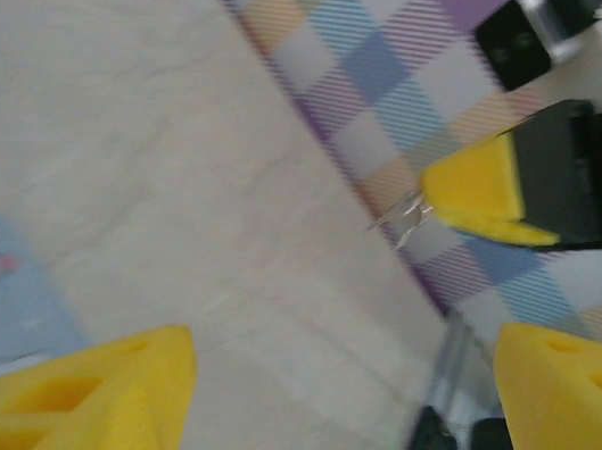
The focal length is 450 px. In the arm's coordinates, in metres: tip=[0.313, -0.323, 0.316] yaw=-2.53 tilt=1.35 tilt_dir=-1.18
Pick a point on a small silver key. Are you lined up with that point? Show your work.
Small silver key: pixel (405, 217)
Going straight down, the gripper lands: below the image
Gap right in the image ~ 0.059 m
Gap up in the image ~ 0.084 m
Image right, in the arm's axes = (cos(yaw), sin(yaw)) = (cos(-2.53), sin(-2.53)) = (-0.819, -0.574)
Image up, in the arm's axes = (-sin(yaw), cos(yaw)) = (0.574, -0.819)
Move = gap right * image right + gap up * image up = 0.059 * (-0.819, -0.574) + 0.084 * (0.574, -0.819) = (0.000, -0.103) m
New position = tip + move = (0.313, -0.323) + (0.000, -0.103) = (0.313, -0.426) m
Distance to move = sqrt(0.000**2 + (-0.103)**2) = 0.103 m
Lined up (within 0.02 m)? 0.103 >= 0.02, so no
